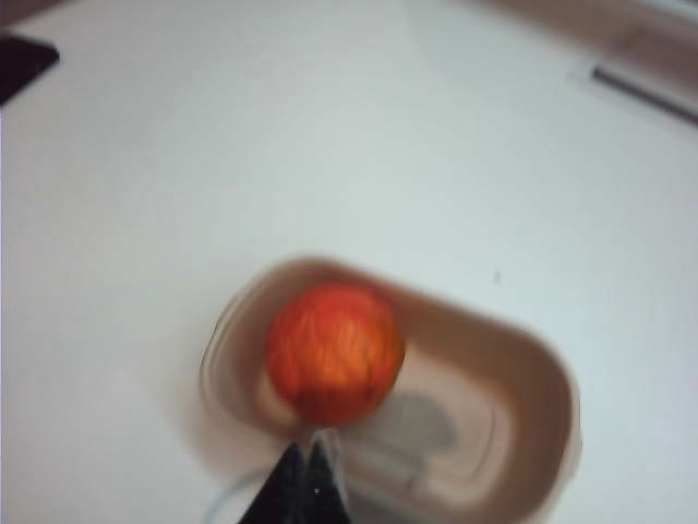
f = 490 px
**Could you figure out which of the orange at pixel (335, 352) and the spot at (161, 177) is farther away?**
The spot at (161, 177)

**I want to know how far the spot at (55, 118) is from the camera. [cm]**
47.6 cm

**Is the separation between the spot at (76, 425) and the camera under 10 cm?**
No

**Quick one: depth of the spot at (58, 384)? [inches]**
12.5 in

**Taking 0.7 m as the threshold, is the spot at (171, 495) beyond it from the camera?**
No

